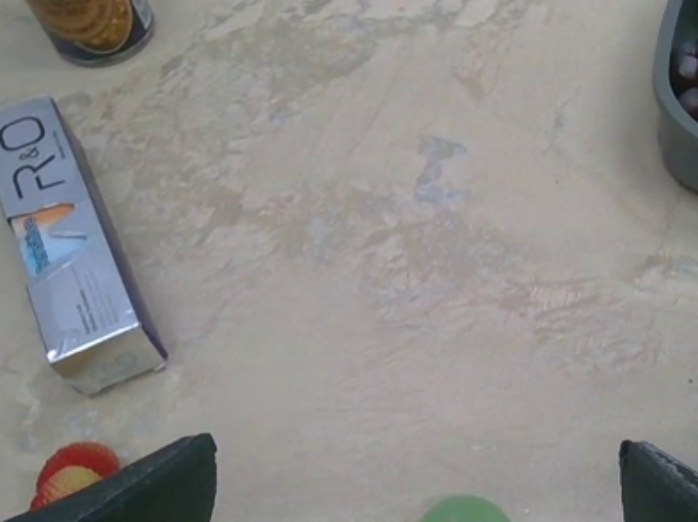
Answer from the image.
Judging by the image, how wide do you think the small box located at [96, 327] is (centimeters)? 4.7
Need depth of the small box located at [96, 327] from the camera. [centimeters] 34.8
